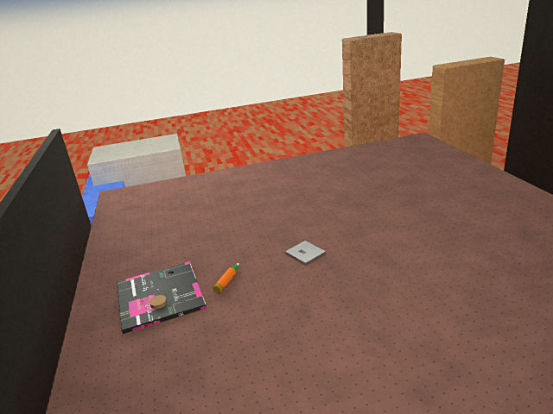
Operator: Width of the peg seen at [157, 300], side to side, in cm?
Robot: 3
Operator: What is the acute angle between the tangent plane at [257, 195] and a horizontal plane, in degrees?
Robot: 0
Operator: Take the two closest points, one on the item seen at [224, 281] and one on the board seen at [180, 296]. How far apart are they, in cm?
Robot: 2
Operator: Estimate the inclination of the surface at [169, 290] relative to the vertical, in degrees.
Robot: 90
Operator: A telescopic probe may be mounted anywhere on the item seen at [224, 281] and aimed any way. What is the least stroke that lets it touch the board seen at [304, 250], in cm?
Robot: 10
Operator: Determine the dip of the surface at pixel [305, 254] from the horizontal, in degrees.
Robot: 4
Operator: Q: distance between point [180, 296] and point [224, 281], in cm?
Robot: 8
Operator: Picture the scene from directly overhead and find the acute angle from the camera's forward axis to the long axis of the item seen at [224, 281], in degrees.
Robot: 25
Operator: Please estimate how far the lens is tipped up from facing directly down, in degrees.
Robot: 63
